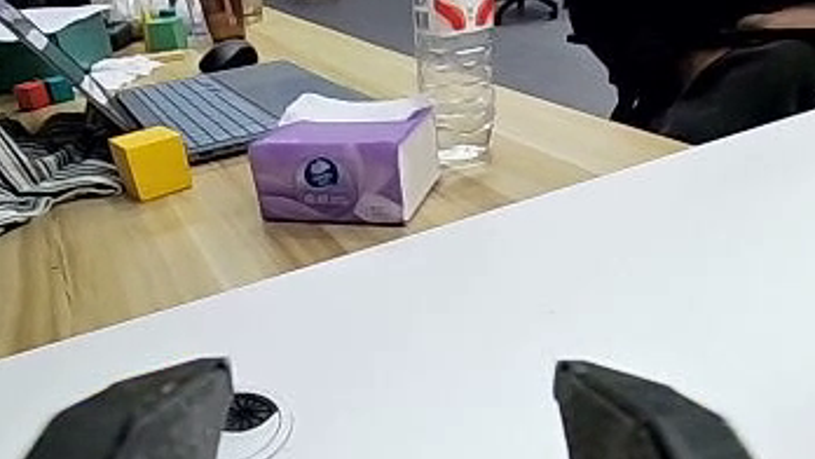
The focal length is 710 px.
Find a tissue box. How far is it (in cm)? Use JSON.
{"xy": [322, 169], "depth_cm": 49.6}
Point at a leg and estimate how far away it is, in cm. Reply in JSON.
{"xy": [755, 87], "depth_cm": 82.3}
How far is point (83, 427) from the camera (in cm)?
7.1
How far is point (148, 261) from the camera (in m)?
0.478
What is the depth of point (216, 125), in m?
0.694
